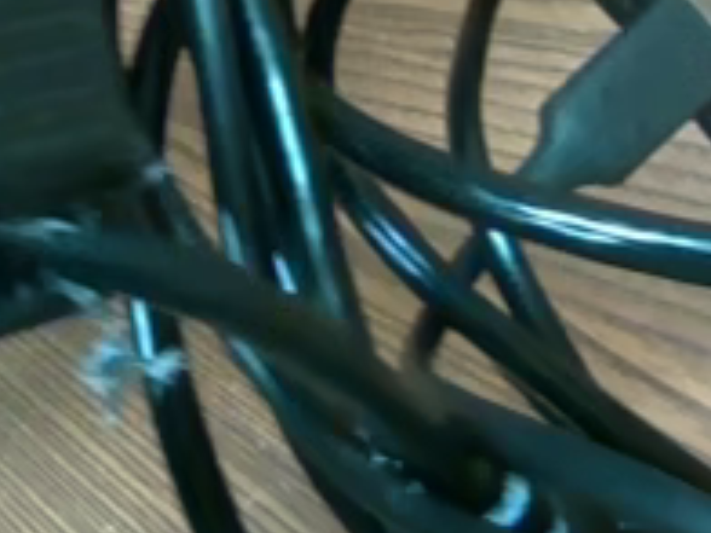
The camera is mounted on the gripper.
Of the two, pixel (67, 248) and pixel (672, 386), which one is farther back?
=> That's pixel (672, 386).
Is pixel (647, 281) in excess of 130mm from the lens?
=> yes
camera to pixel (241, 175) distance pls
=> It's 103mm away.
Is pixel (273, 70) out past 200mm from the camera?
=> no
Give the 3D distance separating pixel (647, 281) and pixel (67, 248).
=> It comes to 263mm.
